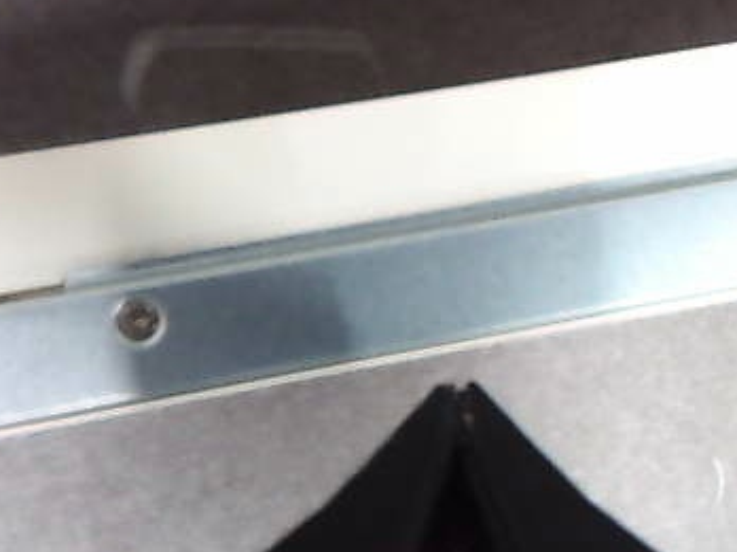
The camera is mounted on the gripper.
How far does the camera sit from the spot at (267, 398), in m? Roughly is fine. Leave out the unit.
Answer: 0.21
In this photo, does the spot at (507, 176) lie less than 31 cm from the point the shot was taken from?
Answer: yes
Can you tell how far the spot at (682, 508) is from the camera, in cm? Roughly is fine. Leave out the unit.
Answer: 22
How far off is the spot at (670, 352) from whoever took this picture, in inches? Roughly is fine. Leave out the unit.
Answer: 8
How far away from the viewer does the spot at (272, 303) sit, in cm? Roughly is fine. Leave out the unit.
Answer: 15
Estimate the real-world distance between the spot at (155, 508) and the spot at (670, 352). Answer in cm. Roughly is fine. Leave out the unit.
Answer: 12
